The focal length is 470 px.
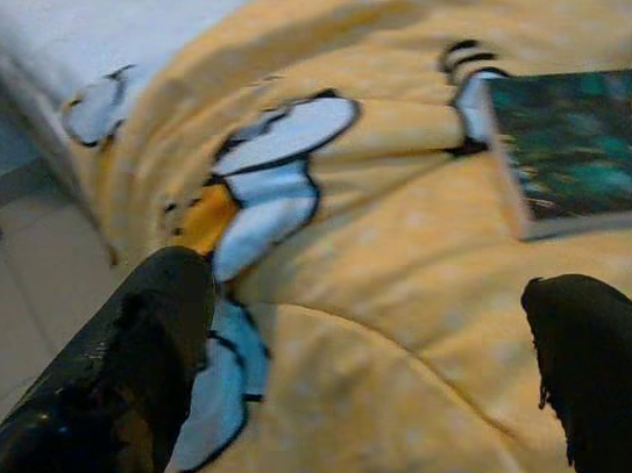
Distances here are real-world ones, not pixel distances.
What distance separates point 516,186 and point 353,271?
0.100 meters

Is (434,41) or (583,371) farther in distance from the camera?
(434,41)

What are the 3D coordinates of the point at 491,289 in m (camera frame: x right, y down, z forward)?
(0.086, 0.026, 0.227)

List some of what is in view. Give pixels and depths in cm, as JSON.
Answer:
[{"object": "book", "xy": [588, 143], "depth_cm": 26.8}]

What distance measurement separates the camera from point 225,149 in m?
0.347

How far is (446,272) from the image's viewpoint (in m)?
0.241

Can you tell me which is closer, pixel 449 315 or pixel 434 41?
pixel 449 315

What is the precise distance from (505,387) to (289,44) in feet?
0.992

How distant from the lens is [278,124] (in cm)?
32.7

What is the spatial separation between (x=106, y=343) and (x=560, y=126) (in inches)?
11.49

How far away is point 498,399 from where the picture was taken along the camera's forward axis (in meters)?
0.207

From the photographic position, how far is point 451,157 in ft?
0.979

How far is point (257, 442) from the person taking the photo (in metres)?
0.301

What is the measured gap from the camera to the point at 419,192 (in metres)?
0.283

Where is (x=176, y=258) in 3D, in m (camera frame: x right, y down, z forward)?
(-0.027, 0.004, 0.094)

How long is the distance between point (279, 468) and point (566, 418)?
244 mm

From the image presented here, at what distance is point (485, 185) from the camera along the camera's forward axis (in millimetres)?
276

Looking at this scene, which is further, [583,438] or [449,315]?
[449,315]
